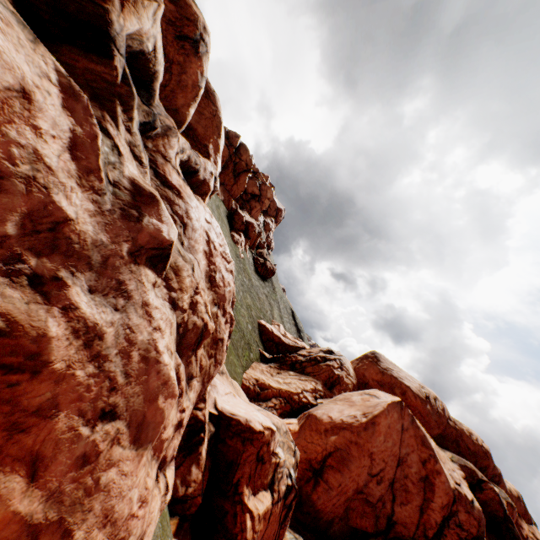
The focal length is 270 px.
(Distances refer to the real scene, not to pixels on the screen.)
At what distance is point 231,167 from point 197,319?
5572cm

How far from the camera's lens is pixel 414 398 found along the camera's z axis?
34.2 m

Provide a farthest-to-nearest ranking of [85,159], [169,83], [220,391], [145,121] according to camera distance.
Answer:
[220,391], [169,83], [145,121], [85,159]

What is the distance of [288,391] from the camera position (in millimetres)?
31969

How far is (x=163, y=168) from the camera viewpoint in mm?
4859

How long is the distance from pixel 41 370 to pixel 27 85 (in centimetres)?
248

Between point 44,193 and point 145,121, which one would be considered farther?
point 145,121

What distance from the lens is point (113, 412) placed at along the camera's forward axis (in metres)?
3.32

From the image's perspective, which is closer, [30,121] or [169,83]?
[30,121]

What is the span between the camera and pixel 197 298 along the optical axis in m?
5.14

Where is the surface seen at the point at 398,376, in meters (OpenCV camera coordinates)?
(17.41, 14.44, 36.53)

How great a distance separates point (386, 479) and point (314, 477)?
810cm

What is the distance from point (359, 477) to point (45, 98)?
2712 cm

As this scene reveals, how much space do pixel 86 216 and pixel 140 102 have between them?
2.40m

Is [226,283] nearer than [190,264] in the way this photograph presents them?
No

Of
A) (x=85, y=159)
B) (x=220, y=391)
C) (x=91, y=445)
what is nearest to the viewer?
(x=85, y=159)

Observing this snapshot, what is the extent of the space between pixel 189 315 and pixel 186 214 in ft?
6.30

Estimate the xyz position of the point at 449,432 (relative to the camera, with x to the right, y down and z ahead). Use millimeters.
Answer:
(23035, 20867, 34688)

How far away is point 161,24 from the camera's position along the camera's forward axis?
542 centimetres

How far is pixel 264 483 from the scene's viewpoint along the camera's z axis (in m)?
12.4

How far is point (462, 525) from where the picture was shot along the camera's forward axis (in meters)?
24.1

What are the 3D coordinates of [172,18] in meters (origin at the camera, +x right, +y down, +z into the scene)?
(-1.98, -5.11, 5.49)

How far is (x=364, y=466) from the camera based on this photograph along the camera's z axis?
2125cm
